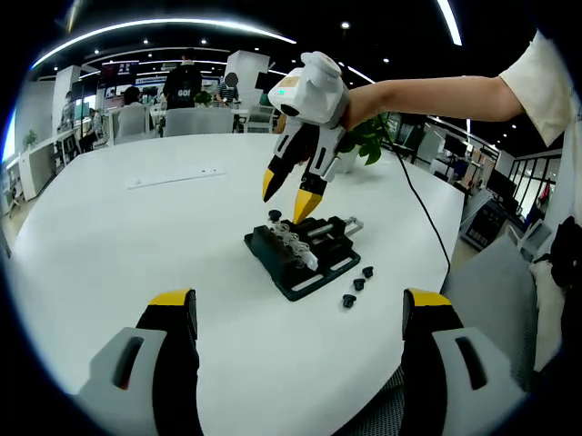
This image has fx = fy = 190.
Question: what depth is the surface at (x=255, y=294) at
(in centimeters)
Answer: 21.9 cm

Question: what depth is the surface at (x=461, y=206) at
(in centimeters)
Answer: 78.3 cm

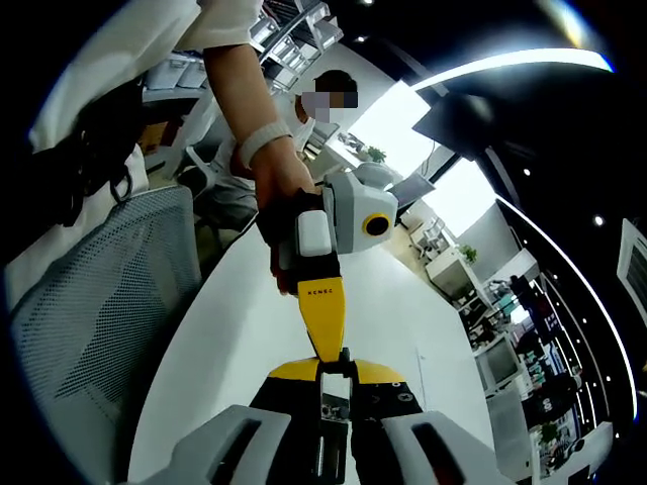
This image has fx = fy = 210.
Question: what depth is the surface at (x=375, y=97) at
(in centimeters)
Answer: 346.1 cm

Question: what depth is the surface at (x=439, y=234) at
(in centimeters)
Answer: 437.9 cm

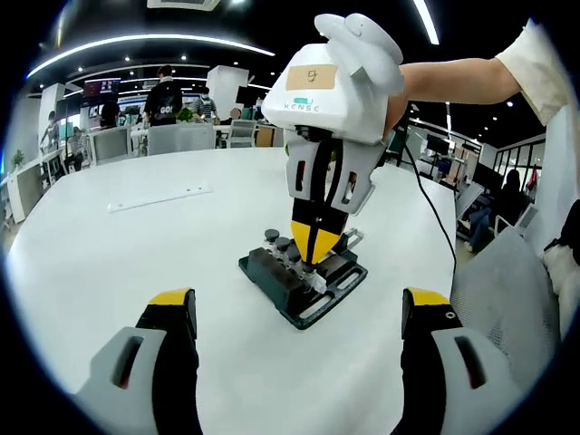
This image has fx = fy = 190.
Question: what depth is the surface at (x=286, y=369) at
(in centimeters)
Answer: 13.4 cm

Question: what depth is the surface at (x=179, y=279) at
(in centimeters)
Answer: 21.0 cm

